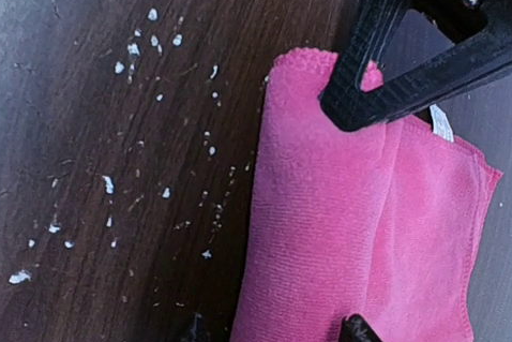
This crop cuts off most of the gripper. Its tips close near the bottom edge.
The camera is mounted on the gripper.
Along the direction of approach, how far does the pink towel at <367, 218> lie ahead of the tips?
approximately 3.5 centimetres
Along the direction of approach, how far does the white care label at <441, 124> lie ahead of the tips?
approximately 12.5 centimetres
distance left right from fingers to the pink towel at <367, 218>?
right by 3.2 centimetres
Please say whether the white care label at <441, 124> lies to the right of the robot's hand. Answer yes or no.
yes
